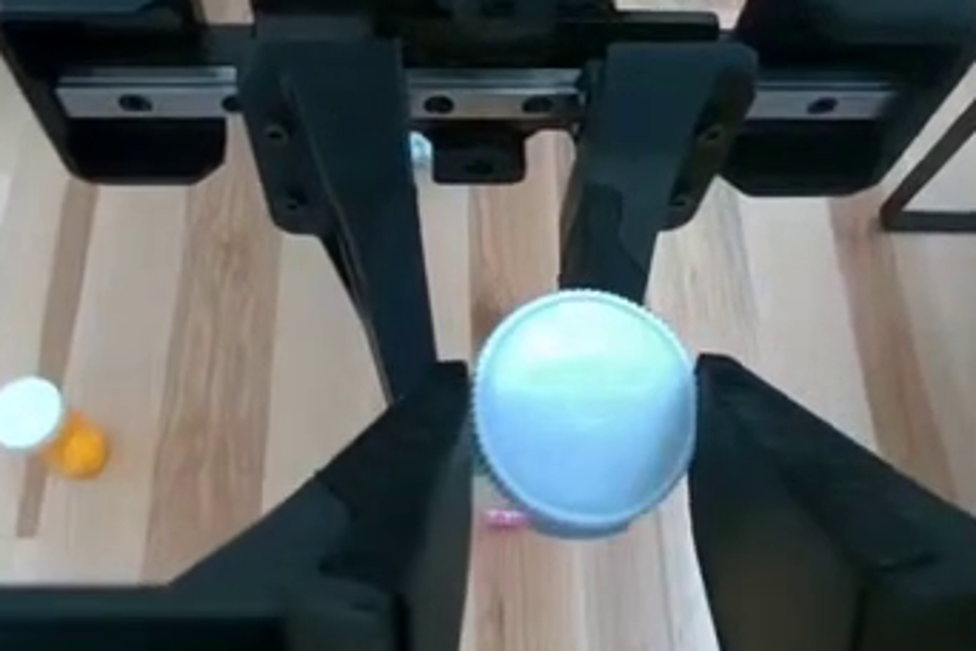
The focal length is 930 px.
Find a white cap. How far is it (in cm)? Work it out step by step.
Position in the image: (586, 372)
Edge pixels: (585, 292), (585, 535)
Size in the image = 535 - 292 = 243 px
Actual size ≈ 2.7 cm
Depth = focal length * actual size / size in the image = 930 * 2.7 / 243 = 10.3 cm
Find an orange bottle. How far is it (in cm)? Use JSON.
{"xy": [41, 426], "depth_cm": 33.1}
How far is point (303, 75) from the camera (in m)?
0.158
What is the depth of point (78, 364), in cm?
40.6
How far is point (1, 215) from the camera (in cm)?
43.8
